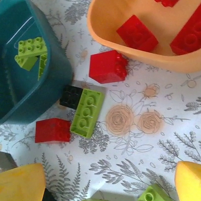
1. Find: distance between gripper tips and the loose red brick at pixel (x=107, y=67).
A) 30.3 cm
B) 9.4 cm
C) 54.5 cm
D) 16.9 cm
D
